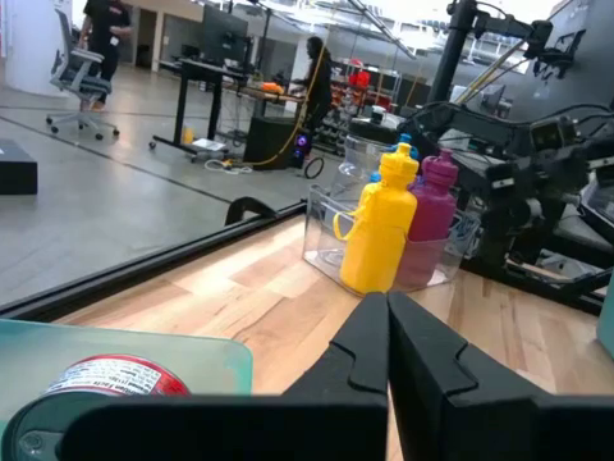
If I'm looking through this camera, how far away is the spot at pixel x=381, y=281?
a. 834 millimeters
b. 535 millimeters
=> b
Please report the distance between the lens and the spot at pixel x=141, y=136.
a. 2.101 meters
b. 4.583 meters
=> b
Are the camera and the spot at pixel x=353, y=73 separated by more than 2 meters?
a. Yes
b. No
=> a
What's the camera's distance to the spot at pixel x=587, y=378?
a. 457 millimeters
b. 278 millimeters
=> a
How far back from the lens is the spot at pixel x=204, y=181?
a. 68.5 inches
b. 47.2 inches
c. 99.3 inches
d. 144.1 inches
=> d
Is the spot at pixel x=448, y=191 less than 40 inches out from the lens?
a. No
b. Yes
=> b
